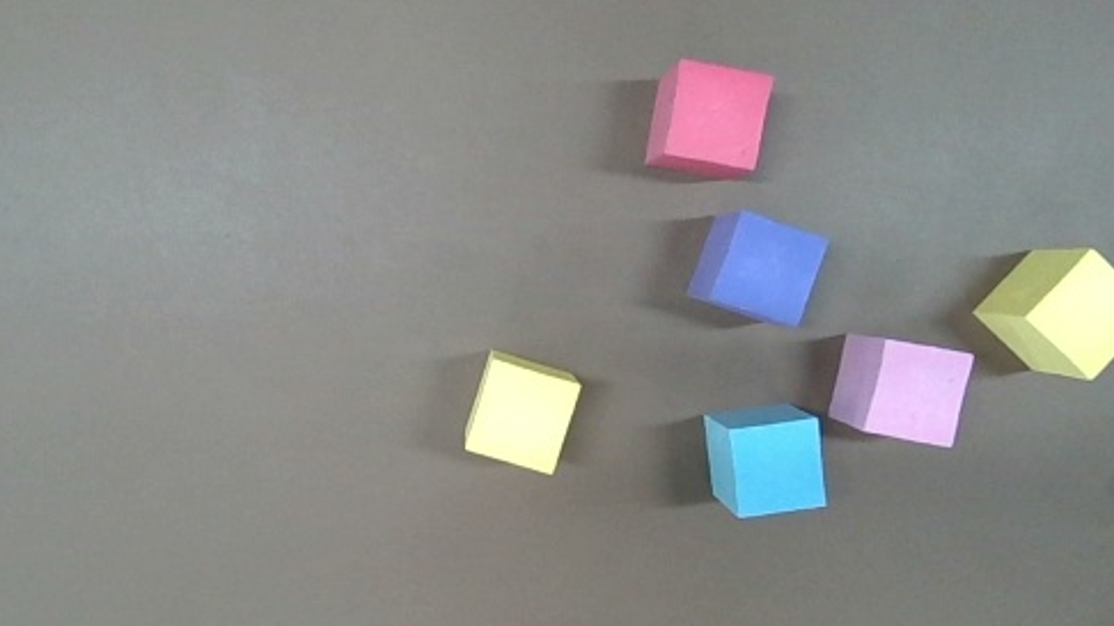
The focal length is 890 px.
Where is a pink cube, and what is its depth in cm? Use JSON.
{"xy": [901, 390], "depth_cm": 57.7}
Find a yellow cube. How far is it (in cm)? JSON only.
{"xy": [1064, 310], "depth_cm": 56.7}
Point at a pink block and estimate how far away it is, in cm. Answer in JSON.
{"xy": [709, 120], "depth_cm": 55.8}
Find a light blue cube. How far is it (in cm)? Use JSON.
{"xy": [764, 452], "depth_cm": 57.9}
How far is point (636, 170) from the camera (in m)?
0.620
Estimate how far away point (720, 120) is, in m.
0.558
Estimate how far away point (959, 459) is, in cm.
64.2
